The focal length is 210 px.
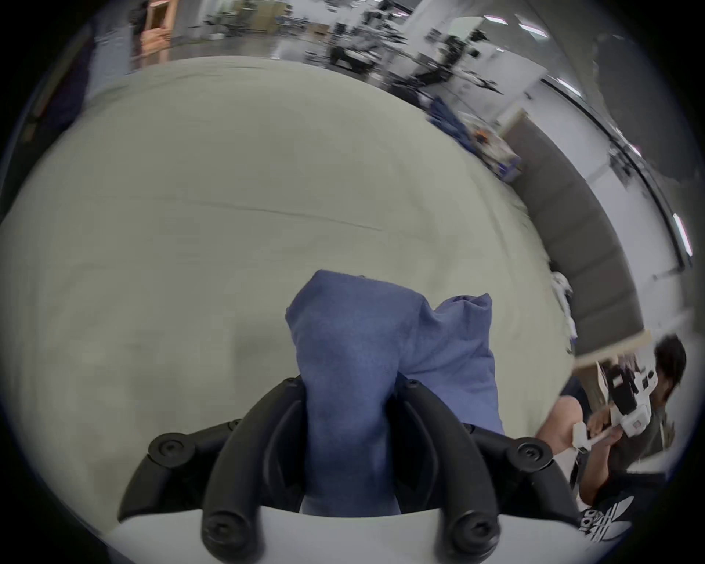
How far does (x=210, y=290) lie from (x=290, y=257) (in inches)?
2.71

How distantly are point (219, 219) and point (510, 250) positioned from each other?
54.8 cm

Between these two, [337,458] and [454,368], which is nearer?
[337,458]

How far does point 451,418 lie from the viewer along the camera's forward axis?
0.062 metres

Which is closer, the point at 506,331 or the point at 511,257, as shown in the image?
the point at 506,331

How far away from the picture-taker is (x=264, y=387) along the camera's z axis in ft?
0.396

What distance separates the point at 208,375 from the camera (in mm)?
108

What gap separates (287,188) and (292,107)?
234 mm

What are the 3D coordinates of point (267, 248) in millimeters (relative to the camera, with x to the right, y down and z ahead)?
(-70, -29, 162)

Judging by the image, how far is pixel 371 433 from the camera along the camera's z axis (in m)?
0.076

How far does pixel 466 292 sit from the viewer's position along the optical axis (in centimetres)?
24.9

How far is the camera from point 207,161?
166 millimetres

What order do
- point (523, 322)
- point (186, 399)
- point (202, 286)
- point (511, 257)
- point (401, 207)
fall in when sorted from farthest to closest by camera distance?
point (511, 257)
point (523, 322)
point (401, 207)
point (202, 286)
point (186, 399)

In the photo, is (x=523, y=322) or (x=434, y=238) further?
(x=523, y=322)

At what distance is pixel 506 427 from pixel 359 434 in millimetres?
278

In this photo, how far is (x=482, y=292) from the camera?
0.269m

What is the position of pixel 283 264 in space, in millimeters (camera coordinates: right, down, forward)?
(-56, -15, 162)

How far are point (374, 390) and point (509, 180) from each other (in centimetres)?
106.9

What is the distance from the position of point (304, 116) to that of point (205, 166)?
0.669 feet

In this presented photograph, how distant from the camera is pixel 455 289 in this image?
24.2cm

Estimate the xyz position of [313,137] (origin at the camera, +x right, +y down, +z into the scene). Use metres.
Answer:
(-0.057, -0.212, 0.253)

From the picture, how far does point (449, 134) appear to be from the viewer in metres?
0.635

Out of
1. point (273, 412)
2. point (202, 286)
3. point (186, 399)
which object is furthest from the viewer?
point (202, 286)
